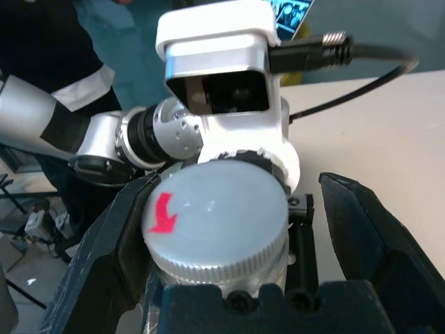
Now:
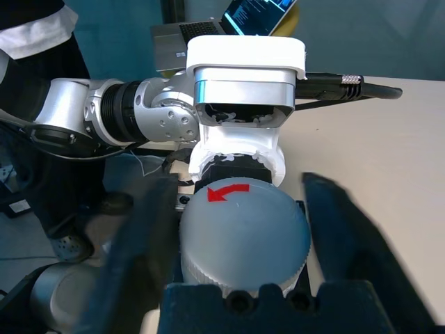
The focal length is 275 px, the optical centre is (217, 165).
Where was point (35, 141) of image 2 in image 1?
[79, 171]
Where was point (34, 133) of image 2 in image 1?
[77, 164]
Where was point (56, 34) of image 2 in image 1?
[98, 88]
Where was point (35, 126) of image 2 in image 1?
[78, 158]
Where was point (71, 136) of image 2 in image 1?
[107, 163]
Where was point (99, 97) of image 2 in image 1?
[126, 123]
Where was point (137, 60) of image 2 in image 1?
hidden
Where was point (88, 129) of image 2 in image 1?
[119, 153]
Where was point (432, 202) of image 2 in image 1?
out of view
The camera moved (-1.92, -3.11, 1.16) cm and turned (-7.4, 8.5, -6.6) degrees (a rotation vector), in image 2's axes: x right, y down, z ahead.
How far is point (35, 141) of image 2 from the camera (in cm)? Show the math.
In image 1: (79, 171)
Lens distortion: small
Corrected for the turn = (79, 171) rotated by (7.4, -8.5, 6.6) degrees = (24, 114)
Parallax in y = 114 - 141 = -27 px
Pixels from centre = 114 - 165 = -51 px
Depth = (focal length · move down - pixels from centre · move ahead) / parallax = (275 · (-3.11) - (-51) · 1.16) / (-27) = (-855.25 - (-59.16)) / (-27) = -796.09 / (-27) = 29.5 cm
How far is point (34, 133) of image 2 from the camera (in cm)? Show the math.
In image 1: (77, 164)
Lens distortion: small
Corrected for the turn = (77, 164) rotated by (7.4, -8.5, 6.6) degrees = (22, 106)
Parallax in y = 106 - 133 = -27 px
Pixels from centre = 106 - 165 = -59 px
Depth = (focal length · move down - pixels from centre · move ahead) / parallax = (275 · (-3.11) - (-59) · 1.16) / (-27) = (-855.25 - (-68.44)) / (-27) = -786.81 / (-27) = 29.1 cm
